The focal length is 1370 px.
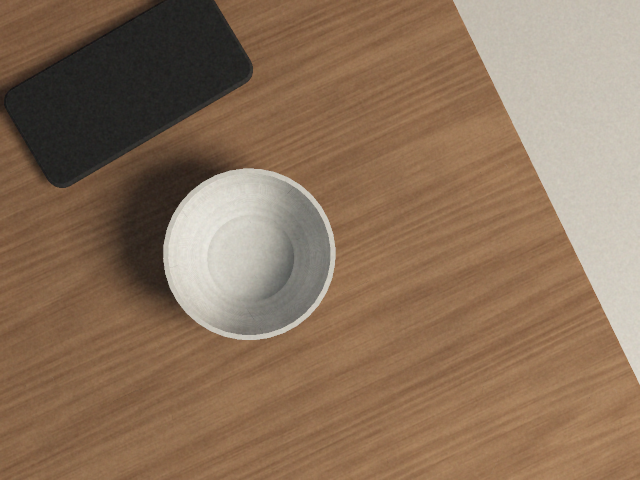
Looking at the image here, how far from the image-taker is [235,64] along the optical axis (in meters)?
0.871

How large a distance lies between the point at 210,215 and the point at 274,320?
78mm

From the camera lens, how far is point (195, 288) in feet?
2.789

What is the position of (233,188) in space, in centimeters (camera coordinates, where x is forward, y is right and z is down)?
(85.0, -5.4, -3.2)

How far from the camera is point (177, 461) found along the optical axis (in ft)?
2.811

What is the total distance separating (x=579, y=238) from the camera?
6.007ft

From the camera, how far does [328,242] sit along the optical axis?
32.79 inches

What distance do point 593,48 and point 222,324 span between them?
1.145m

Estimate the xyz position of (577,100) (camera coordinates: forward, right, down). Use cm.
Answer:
(184.7, 34.6, -18.8)

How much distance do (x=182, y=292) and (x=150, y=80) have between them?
139 mm

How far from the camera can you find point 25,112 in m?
0.864

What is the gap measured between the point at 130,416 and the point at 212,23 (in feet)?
0.831

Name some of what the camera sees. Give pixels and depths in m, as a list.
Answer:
- bowl [249, 254]: 0.865 m

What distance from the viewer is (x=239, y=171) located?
832 mm

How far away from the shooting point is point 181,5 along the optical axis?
873mm
